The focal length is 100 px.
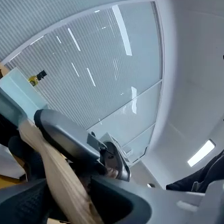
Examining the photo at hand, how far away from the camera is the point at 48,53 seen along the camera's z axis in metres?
0.607

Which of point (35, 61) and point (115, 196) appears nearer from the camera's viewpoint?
point (115, 196)

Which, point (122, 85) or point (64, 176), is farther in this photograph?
point (122, 85)

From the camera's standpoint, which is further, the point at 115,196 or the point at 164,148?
the point at 164,148

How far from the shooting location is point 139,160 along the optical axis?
346.7cm

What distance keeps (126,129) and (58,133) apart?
68.38 inches

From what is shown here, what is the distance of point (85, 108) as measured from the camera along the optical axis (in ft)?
3.463

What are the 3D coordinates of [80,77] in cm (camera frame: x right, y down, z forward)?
(-26.1, -31.0, 86.0)

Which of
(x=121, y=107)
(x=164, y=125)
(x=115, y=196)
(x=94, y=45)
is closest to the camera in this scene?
(x=115, y=196)

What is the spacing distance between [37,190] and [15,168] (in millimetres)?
131

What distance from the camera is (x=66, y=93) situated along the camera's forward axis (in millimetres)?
847

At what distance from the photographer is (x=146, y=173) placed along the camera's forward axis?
3222 mm

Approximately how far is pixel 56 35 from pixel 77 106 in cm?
64.5

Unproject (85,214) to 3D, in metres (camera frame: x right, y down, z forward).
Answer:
(-0.013, 0.075, 0.051)

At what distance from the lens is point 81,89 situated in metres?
0.922

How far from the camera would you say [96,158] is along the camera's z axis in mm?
93

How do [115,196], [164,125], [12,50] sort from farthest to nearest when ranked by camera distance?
[164,125] > [12,50] > [115,196]

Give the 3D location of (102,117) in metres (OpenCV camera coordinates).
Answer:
(-0.114, 0.066, 1.279)

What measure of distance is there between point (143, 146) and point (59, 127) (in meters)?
2.983

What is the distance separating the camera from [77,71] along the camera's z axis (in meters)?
0.820

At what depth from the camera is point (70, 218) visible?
0.046m

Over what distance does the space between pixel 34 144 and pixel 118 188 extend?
0.084 metres

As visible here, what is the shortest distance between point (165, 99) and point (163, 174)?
8.087ft
